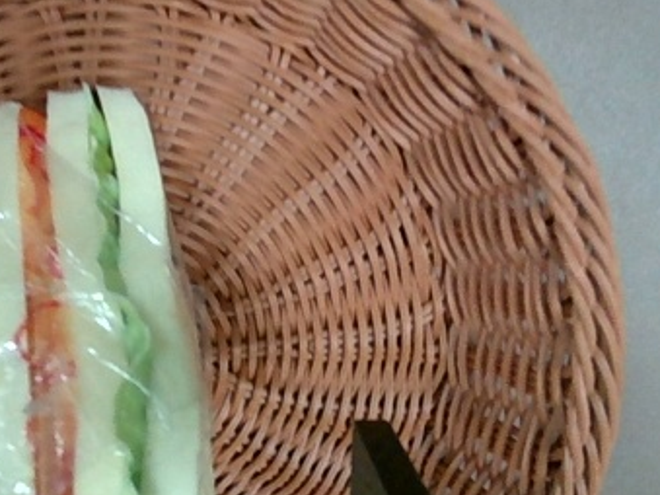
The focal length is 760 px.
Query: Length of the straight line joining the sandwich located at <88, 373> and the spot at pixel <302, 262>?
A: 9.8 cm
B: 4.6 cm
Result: A
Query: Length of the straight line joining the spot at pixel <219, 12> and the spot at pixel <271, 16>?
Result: 1.7 cm
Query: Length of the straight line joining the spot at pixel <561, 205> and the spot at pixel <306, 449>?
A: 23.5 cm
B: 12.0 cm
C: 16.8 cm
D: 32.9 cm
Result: B
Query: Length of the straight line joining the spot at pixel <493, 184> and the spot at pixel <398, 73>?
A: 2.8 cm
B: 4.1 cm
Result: B
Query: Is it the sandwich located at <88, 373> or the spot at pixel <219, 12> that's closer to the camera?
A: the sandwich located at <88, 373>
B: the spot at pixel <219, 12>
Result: A
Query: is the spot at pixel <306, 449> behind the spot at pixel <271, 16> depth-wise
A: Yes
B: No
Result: A
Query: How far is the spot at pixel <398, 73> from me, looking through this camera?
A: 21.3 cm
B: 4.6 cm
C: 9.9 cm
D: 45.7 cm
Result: A
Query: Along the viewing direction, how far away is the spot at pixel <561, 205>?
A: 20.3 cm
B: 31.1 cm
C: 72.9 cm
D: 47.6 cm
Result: A
